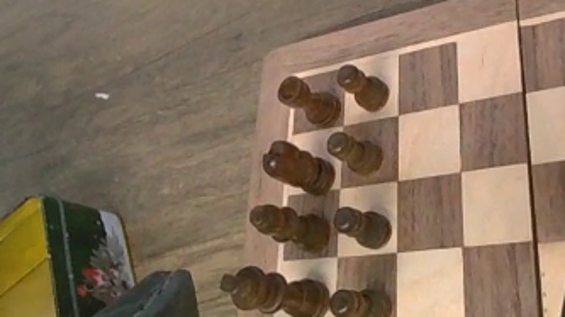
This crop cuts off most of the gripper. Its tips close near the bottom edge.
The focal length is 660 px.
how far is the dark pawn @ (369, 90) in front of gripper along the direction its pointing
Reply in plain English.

Roughly 0.199 m.

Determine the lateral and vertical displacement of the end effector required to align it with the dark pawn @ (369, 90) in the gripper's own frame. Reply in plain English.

Move 0.004 m to the left and 0.064 m down.

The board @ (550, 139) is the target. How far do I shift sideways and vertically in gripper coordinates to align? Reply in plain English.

The alignment correction needed for the board @ (550, 139) in gripper coordinates is 0.068 m to the right and 0.063 m down.

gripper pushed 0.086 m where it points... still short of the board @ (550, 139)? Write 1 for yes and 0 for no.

1

